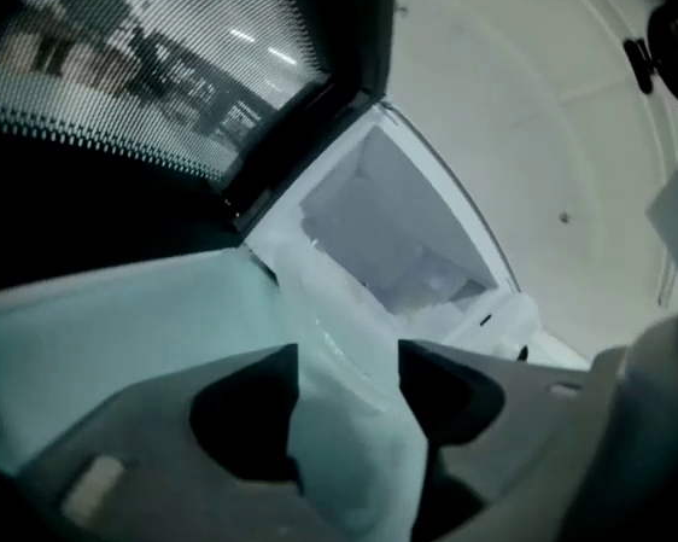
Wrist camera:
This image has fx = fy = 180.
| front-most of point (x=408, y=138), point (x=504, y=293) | Point (x=408, y=138) |
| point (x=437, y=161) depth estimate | 15.5 cm |
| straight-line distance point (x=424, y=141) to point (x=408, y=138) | 1.7 cm |
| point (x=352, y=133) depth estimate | 14.9 cm |
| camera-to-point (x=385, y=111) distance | 13.9 cm |
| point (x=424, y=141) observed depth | 15.0 cm |
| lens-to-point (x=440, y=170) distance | 15.8 cm |
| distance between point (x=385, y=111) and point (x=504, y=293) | 27.9 cm |
